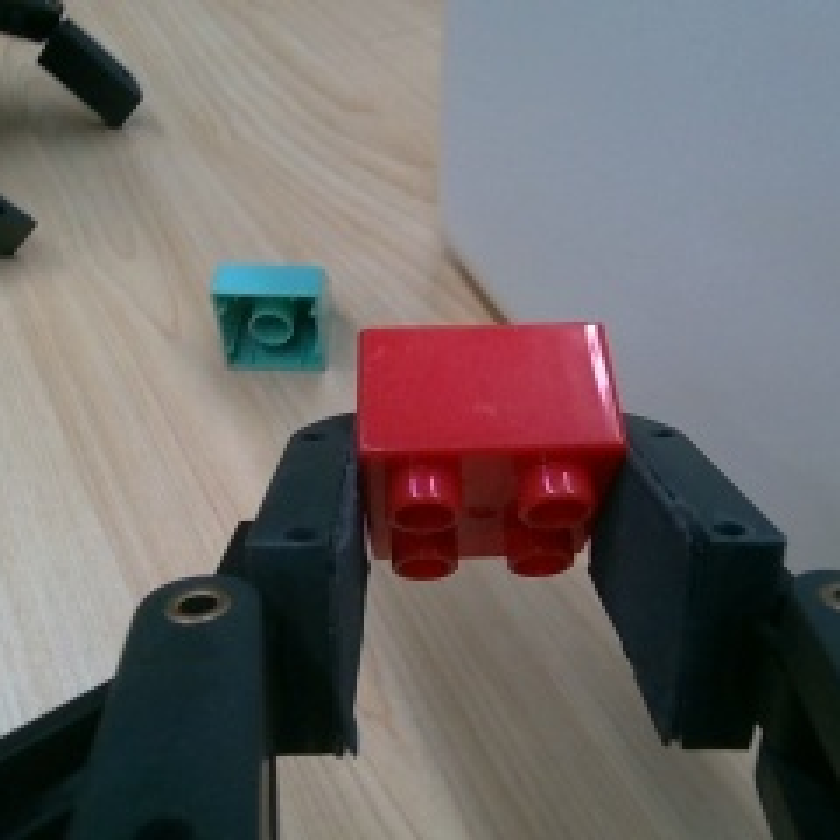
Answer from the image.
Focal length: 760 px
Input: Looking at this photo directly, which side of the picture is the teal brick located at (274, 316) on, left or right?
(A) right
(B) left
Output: B
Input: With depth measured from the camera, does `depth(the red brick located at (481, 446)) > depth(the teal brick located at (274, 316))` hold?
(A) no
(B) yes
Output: A
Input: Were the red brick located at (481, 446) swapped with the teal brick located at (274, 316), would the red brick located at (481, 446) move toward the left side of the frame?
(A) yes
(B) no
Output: A
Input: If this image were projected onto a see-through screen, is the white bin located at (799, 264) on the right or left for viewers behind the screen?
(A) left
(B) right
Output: A
